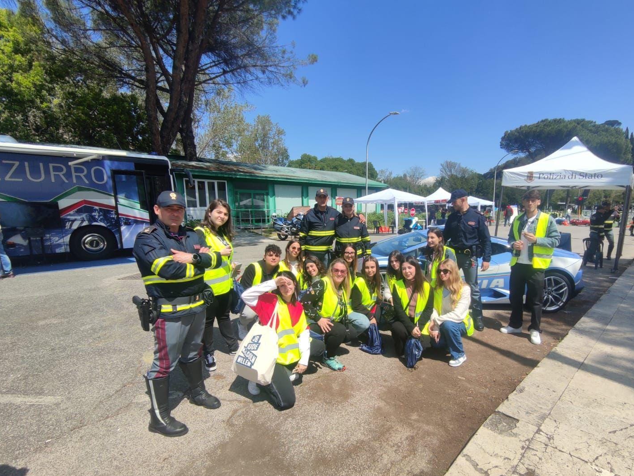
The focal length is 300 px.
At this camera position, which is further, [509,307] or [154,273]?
[509,307]

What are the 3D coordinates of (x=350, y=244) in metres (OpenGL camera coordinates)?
(0.47, -0.09, -4.19)

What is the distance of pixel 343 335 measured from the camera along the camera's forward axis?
316 centimetres

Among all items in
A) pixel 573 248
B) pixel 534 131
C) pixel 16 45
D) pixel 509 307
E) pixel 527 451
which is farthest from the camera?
pixel 534 131

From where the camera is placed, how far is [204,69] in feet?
48.9

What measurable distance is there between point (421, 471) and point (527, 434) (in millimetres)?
880

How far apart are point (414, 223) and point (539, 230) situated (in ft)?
48.1

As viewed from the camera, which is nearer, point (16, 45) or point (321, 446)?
point (321, 446)

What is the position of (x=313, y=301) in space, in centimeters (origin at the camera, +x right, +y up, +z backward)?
(-4, -68, -319)

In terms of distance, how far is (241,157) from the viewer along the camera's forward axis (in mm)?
38087

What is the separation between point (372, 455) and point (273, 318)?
1.20 meters

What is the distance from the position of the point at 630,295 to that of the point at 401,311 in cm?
473

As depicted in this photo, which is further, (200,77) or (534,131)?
(534,131)

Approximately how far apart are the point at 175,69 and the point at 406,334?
44.1ft

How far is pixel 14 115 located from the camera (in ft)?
47.7

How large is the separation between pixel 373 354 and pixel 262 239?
11.2 meters

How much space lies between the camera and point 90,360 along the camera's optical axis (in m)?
3.28

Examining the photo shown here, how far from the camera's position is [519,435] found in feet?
6.99

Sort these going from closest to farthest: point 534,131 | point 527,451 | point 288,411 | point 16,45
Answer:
point 527,451 → point 288,411 → point 16,45 → point 534,131

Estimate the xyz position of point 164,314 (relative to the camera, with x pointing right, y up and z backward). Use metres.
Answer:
(-1.09, -0.55, -2.14)

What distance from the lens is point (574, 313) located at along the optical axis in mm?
4647

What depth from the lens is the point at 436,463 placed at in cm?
194

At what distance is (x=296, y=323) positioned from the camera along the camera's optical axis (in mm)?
2758
